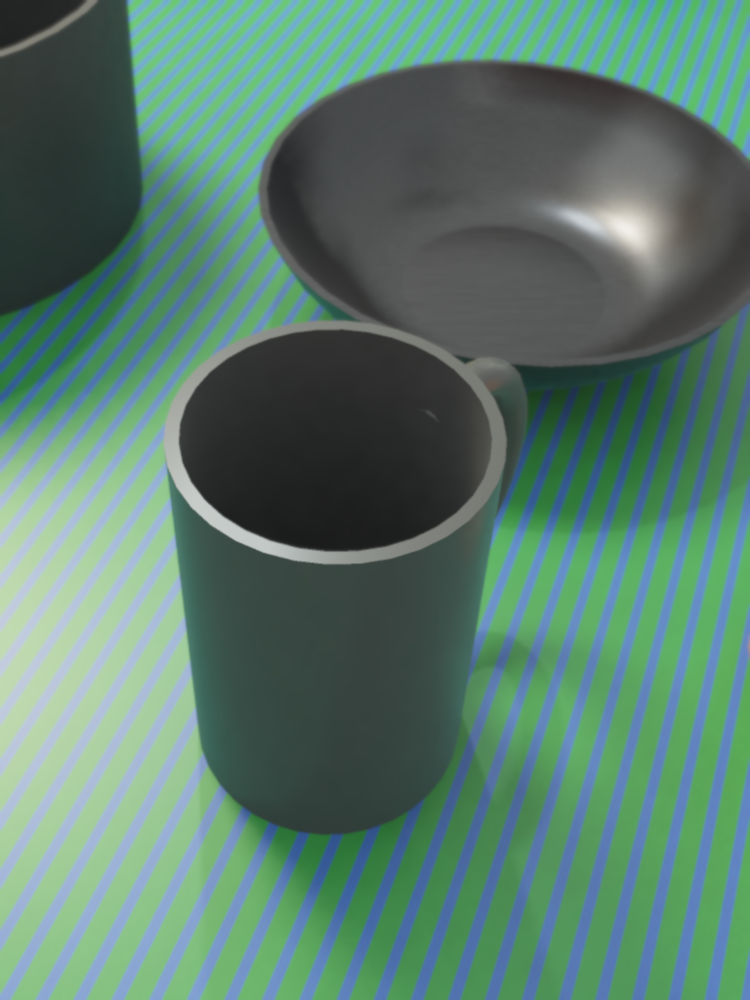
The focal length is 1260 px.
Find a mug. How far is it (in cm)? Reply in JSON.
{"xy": [336, 634], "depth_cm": 25.3}
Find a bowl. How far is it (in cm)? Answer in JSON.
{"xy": [515, 216], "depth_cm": 48.9}
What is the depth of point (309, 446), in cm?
30.8
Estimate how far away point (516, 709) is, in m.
0.344
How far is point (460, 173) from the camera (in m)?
0.493
